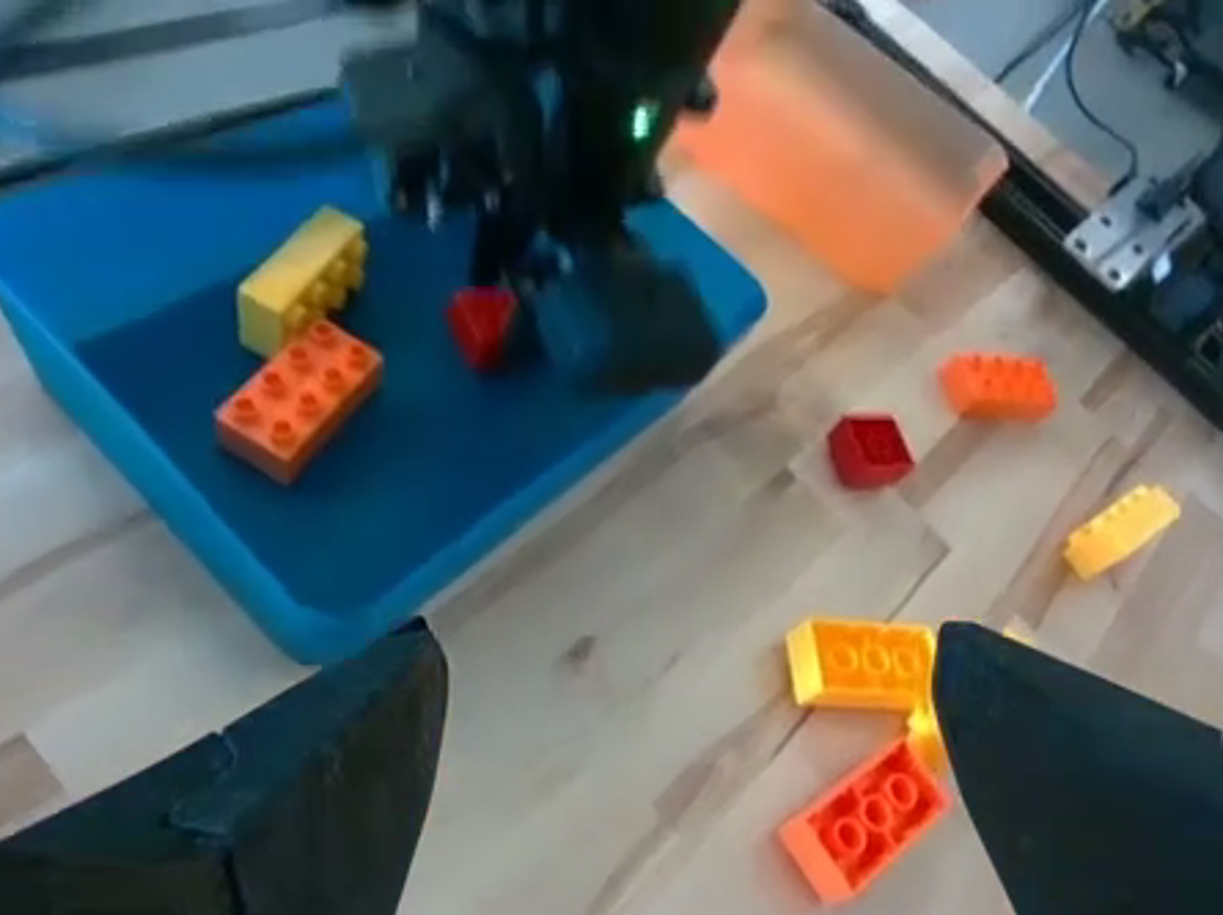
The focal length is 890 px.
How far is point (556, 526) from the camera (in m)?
0.380
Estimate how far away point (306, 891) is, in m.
0.069
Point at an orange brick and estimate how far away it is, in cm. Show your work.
Pixel: (298, 399)
Opposite edges: (243, 458), (353, 335)
Size in pixels = sqrt((353 - 243)**2 + (458 - 335)**2) = 165 px
Actual size ~ 6.7 cm
Depth = focal length * actual size / size in pixels = 890 * 6.7 / 165 = 36.1 cm
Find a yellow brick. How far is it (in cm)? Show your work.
Pixel: (300, 265)
Opposite edges: (241, 342), (364, 225)
Size in pixels = sqrt((364 - 241)**2 + (342 - 225)**2) = 170 px
Actual size ~ 7.2 cm
Depth = focal length * actual size / size in pixels = 890 * 7.2 / 170 = 37.7 cm
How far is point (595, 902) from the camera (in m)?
0.307
